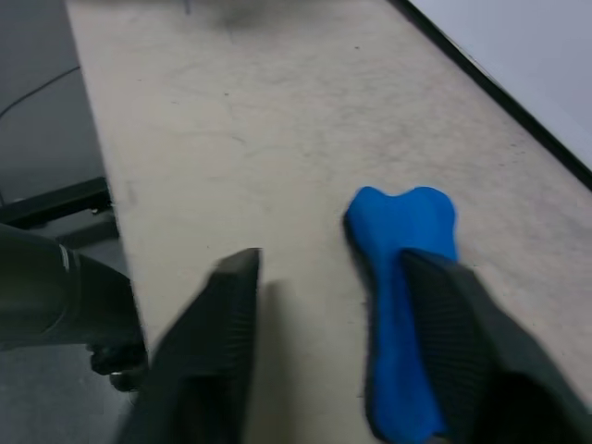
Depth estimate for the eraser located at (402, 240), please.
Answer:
Roughly 11.6 centimeters.
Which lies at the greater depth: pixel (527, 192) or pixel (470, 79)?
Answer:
Pixel (470, 79).
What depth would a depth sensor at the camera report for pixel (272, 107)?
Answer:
Roughly 16.7 centimeters.
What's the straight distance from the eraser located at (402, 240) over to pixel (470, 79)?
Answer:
Roughly 12.8 centimeters.
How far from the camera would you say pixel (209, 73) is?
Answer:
Roughly 17.5 centimeters.
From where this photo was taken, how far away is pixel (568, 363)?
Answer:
Roughly 11.9 centimeters.
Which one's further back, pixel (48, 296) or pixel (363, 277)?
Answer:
Pixel (48, 296).
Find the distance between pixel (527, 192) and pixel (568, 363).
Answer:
Roughly 7.1 centimeters.
